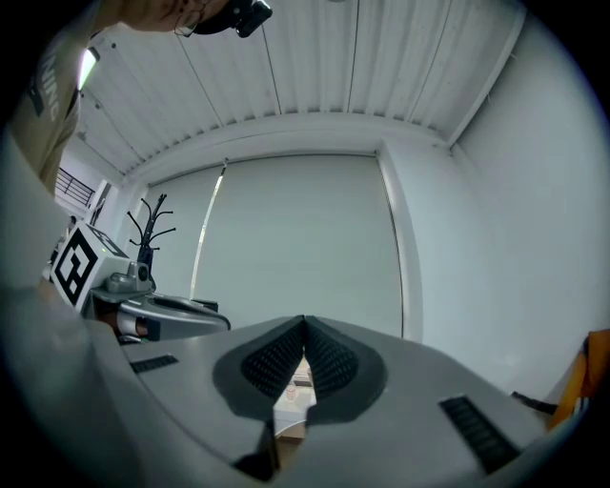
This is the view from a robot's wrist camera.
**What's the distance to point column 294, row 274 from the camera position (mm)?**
approx. 1040 mm

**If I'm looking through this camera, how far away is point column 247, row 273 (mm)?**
approx. 1068 mm

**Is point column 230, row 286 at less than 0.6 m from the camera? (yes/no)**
no

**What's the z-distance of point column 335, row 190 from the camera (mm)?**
approx. 1252 mm

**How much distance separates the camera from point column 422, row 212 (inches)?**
approx. 35.9 in

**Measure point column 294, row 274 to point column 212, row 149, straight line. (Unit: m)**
approx. 1.760 m

